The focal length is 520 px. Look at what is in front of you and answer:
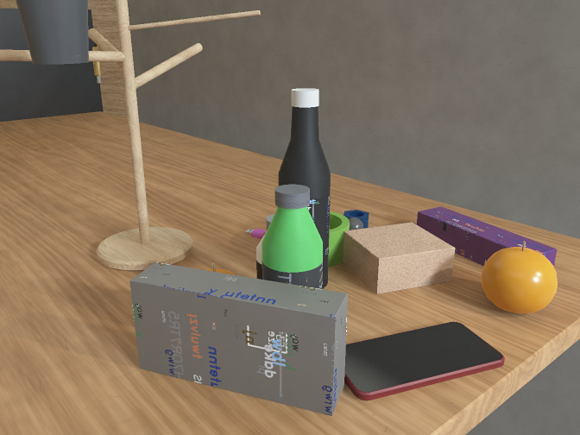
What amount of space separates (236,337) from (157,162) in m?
0.88

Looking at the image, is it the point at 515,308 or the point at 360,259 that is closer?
the point at 515,308

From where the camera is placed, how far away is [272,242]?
450 mm

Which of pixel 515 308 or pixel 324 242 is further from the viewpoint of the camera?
pixel 324 242

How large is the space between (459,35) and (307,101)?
1.888 ft

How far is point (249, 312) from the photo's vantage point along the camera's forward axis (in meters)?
0.42

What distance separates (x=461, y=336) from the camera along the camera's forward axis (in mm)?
519

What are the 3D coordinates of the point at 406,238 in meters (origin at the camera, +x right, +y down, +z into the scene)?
(0.145, 0.026, 0.660)

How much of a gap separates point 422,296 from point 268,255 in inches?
9.53

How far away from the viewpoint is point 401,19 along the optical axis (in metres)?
1.09

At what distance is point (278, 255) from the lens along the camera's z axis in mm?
446

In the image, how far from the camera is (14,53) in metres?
0.59

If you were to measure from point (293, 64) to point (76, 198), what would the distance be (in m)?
0.67

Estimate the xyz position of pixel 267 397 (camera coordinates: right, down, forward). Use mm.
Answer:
(-19, 150, 438)

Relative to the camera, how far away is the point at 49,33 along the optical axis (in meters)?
0.43

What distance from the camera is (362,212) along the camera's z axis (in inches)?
32.70

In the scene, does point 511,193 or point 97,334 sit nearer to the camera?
point 97,334
